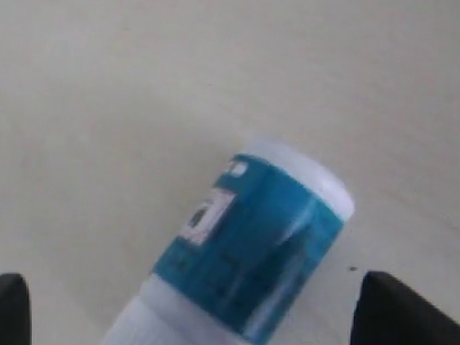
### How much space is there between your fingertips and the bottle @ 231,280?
Approx. 0.7 inches

